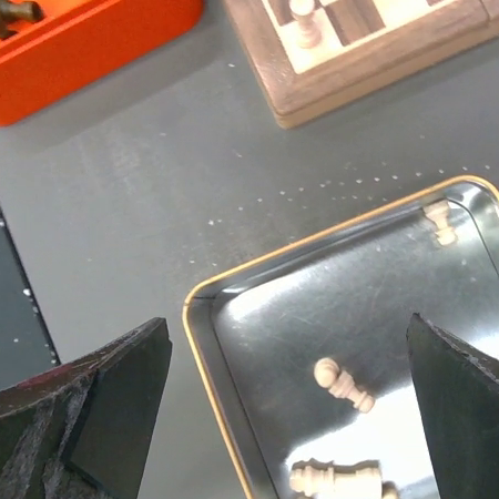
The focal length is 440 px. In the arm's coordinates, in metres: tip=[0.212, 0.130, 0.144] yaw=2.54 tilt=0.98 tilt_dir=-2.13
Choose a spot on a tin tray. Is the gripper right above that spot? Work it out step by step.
Tin tray: at (336, 294)
Where the gripper would land: (303, 322)
Gap right in the image ≈ 0.021 m
Gap up in the image ≈ 0.018 m
Image right, in the arm's axes = (cos(yaw), sin(yaw)) = (cos(2.54), sin(2.54)) = (-0.824, 0.566)
Image up, in the arm's axes = (-sin(yaw), cos(yaw)) = (-0.566, -0.824)
Move = gap right · image right + gap up · image up = 0.021 · (-0.824, 0.566) + 0.018 · (-0.566, -0.824) = (-0.027, -0.003) m
Target = tip + move = (0.212, 0.130) + (-0.027, -0.003) = (0.185, 0.127) m
Length of the move = √((-0.027)² + (-0.003)²) = 0.027 m
Lined up (within 0.02 m)? 0.027 ≥ 0.02, so no
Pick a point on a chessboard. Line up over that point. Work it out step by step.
Chessboard: at (321, 54)
Where the gripper would land: (303, 322)
Gap right in the image ≈ 0.011 m
Gap up in the image ≈ 0.168 m
Image right, in the arm's axes = (cos(yaw), sin(yaw)) = (cos(2.54), sin(2.54)) = (-0.824, 0.566)
Image up, in the arm's axes = (-sin(yaw), cos(yaw)) = (-0.566, -0.824)
Move = gap right · image right + gap up · image up = 0.011 · (-0.824, 0.566) + 0.168 · (-0.566, -0.824) = (-0.104, -0.132) m
Target = tip + move = (0.212, 0.130) + (-0.104, -0.132) = (0.108, -0.002) m
Length of the move = √((-0.104)² + (-0.132)²) = 0.168 m
Already lined up (within 0.02 m)? 0.168 ≥ 0.02, so no
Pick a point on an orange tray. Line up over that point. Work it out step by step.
Orange tray: at (13, 77)
Where the gripper would land: (303, 322)
Gap right in the image ≈ -0.184 m
Gap up in the image ≈ 0.154 m
Image right, in the arm's axes = (cos(yaw), sin(yaw)) = (cos(2.54), sin(2.54)) = (-0.824, 0.566)
Image up, in the arm's axes = (-sin(yaw), cos(yaw)) = (-0.566, -0.824)
Move = gap right · image right + gap up · image up = -0.184 · (-0.824, 0.566) + 0.154 · (-0.566, -0.824) = (0.064, -0.231) m
Target = tip + move = (0.212, 0.130) + (0.064, -0.231) = (0.276, -0.101) m
Length of the move = √(0.064² + (-0.231)²) = 0.240 m
Already lined up (within 0.02 m)? 0.240 ≥ 0.02, so no
